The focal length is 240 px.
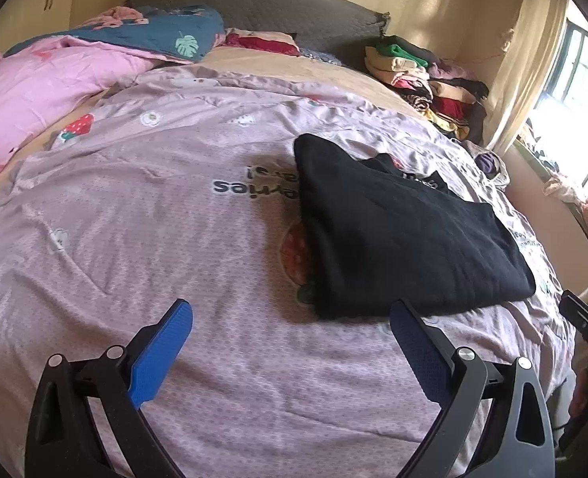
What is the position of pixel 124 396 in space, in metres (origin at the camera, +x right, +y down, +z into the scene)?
(-0.045, 0.042, 0.043)

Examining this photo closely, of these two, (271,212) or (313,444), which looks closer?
(313,444)

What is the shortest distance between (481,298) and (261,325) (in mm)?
244

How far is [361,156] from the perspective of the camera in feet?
1.233

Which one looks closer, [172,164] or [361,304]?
[361,304]

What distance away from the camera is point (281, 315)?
16.8 cm

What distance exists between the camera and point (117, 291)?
14.1 cm

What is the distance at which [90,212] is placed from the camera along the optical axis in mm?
169

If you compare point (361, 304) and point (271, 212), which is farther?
point (271, 212)

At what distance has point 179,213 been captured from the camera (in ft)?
0.664

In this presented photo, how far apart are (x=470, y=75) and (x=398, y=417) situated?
2249mm

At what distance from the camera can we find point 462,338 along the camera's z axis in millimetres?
187

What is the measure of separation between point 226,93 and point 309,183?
1.075ft

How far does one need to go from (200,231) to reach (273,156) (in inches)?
5.80

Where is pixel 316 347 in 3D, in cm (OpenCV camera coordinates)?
(1.6, 7.5, 15.6)

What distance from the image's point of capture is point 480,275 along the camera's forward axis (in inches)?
8.74

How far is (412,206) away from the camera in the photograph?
0.275 meters

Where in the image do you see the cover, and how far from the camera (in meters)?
(131, 229), 0.177 meters
